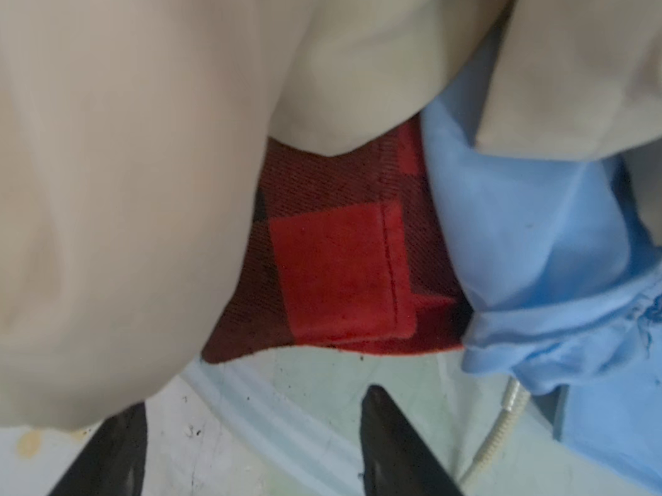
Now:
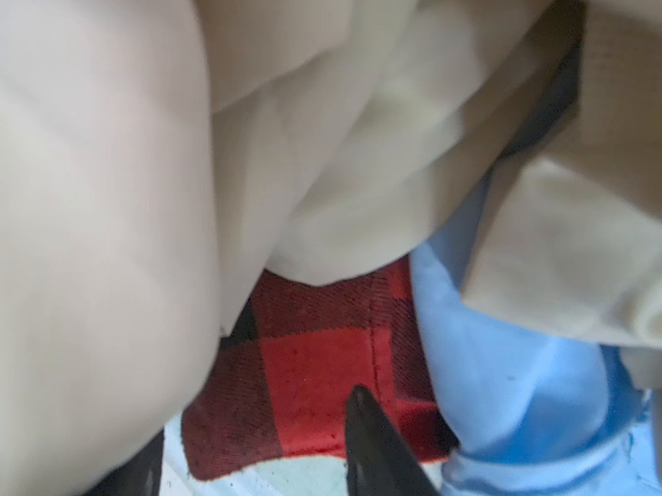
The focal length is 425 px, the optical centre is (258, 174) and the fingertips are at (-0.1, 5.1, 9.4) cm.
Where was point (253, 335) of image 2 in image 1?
[262, 215]
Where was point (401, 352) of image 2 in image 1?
[414, 233]
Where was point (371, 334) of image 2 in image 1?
[382, 208]
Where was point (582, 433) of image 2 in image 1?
[606, 275]
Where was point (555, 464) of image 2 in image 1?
[581, 301]
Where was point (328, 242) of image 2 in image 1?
[338, 94]
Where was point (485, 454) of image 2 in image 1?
[509, 304]
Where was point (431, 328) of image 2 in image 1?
[446, 191]
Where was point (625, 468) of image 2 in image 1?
[642, 361]
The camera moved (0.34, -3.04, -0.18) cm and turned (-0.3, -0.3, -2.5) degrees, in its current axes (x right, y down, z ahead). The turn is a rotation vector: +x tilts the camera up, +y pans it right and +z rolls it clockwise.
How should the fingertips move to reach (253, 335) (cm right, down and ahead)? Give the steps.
Match in image 1: (262, 215)
Lens distortion: small
With the camera's turn undone = (262, 215) rotated by (0.3, 0.3, 2.5) degrees = (262, 213)
Parallax in y = 213 − 335 = -122 px
Pixels from centre = 213 − 174 = 39 px
Depth = (focal length × move down − pixels from centre × move ahead) / parallax = (425 × (-3.04) − 39 × (-0.18)) / (-122) = (-1292 − (-7.02)) / (-122) = -1284.98 / (-122) = 10.5 cm
Right of the camera ≈ -0.1 cm
Down from the camera ≈ 3.7 cm
From the fingertips = (right, down, depth) − fingertips = (-0.1, 3.7, 10.5) − (-0.1, 5.1, 9.4) = (0.0, -1.4, 1.1) cm
Between the fingers? no
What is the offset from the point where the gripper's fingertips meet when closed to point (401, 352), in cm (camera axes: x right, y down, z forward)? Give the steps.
Match in image 1: (414, 233)
Lens distortion: small
With the camera's turn undone = (414, 233) rotated by (0.3, 0.3, 2.5) degrees = (414, 238)
Parallax in y = 238 − 352 = -114 px
Pixels from centre = 238 − 174 = 64 px
Depth = (focal length × move down − pixels from centre × move ahead) / parallax = (425 × (-3.04) − 64 × (-0.18)) / (-114) = (-1292 − (-11.52)) / (-114) = -1280.48 / (-114) = 11.2 cm
Right of the camera ≈ 3.8 cm
Down from the camera ≈ 4.4 cm
From the fingertips = (right, down, depth) − fingertips = (3.8, 4.4, 11.2) − (-0.1, 5.1, 9.4) = (3.9, -0.7, 1.8) cm
Between the fingers? no
